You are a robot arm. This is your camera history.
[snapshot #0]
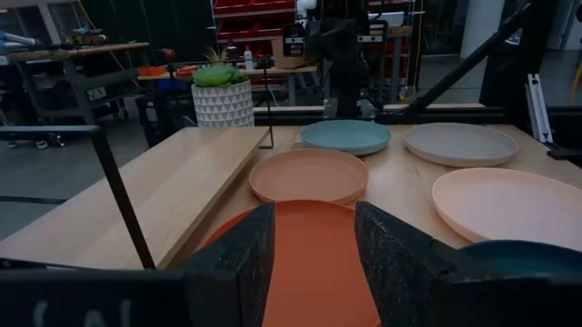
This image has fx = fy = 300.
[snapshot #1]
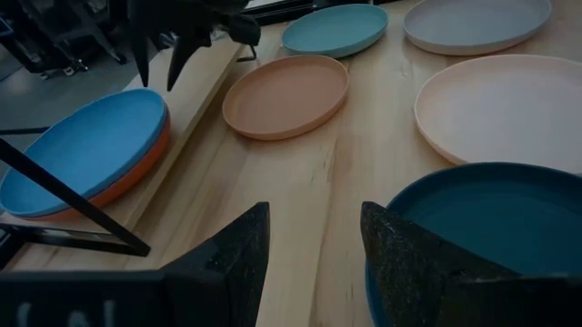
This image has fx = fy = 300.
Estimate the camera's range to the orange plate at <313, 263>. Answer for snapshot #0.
around 1.0ft

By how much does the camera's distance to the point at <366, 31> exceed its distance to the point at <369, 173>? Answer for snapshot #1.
around 0.7ft

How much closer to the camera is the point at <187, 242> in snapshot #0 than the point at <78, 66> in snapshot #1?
10.6ft

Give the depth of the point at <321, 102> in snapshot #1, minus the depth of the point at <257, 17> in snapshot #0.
-12.4ft

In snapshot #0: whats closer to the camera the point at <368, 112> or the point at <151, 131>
the point at <368, 112>

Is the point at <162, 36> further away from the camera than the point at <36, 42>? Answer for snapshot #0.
yep

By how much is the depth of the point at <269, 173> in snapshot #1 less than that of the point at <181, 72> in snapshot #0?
10.0ft

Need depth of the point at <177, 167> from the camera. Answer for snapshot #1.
around 1.3ft

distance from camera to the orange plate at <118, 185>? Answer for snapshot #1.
around 0.9ft

